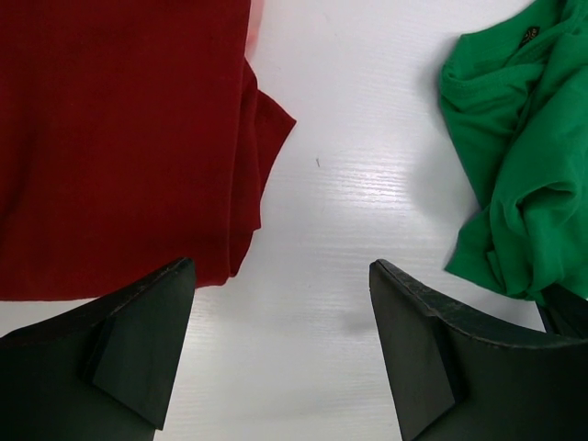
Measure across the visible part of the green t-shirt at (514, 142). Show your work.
Physical size ≈ 21.9 cm
Edges: (514, 17), (514, 297)
Size in pixels = 297 - 17 = 280 px
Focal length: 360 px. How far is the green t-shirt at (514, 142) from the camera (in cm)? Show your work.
Depth = focal length · physical size / size in pixels = 360 · 21.9 / 280 = 28.2 cm
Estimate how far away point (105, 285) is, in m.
0.20
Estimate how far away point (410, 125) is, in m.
0.28
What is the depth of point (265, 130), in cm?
24.8
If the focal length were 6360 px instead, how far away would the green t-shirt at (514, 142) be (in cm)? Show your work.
Depth = focal length · physical size / size in pixels = 6360 · 21.9 / 280 = 497.4 cm
